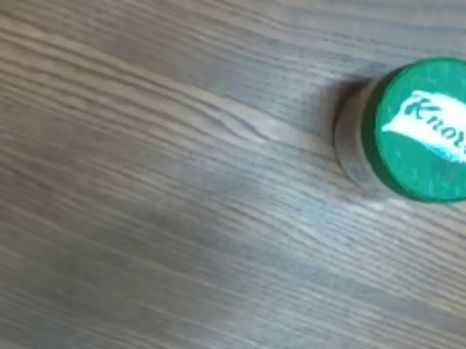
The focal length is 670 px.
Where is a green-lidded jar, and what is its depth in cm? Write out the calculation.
Location: (425, 138)
Opposite edges: (425, 60), (425, 202)
Apparent size = 202 - 60 = 142 px
Actual size ≈ 6.3 cm
Depth = focal length × actual size / apparent size = 670 × 6.3 / 142 = 29.7 cm
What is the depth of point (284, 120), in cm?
37.5
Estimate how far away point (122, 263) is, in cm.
36.1
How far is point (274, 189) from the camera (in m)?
0.37
